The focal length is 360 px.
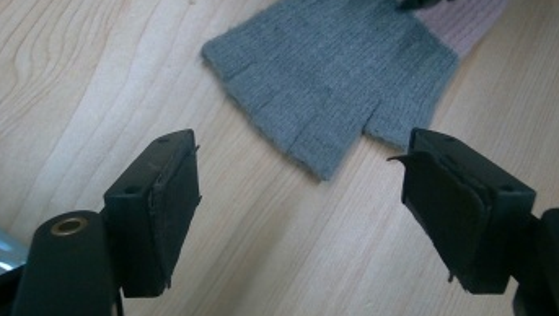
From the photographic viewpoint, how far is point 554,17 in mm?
227

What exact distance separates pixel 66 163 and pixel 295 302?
0.409ft

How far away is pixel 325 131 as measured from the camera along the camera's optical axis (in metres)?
0.184

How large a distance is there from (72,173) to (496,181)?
0.167m

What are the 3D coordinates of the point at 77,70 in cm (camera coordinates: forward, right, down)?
(17.6, -10.1, -4.4)

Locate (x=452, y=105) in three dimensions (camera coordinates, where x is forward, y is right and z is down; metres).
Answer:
(0.200, 0.097, -0.030)

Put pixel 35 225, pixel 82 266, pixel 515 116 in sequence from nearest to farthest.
pixel 82 266
pixel 35 225
pixel 515 116

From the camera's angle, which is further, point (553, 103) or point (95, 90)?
point (553, 103)

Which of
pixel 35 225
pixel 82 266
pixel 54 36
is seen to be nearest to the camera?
pixel 82 266

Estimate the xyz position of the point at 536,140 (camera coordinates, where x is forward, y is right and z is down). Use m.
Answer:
(0.202, 0.148, -0.010)

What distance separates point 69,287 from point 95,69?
0.149 meters

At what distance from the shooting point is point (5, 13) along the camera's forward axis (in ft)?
0.586

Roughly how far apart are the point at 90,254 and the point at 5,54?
0.539 feet

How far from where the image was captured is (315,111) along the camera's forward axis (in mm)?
186

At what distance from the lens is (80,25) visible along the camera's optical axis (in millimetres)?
182

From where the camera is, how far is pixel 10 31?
177mm

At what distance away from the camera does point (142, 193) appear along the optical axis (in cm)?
7.3

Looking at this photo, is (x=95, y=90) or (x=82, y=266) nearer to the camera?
(x=82, y=266)

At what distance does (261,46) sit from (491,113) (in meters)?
0.136

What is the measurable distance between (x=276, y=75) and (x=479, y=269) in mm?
139

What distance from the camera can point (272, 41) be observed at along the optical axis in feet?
0.635

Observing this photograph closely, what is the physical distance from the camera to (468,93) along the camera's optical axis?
0.666 feet

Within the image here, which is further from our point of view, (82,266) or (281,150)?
(281,150)
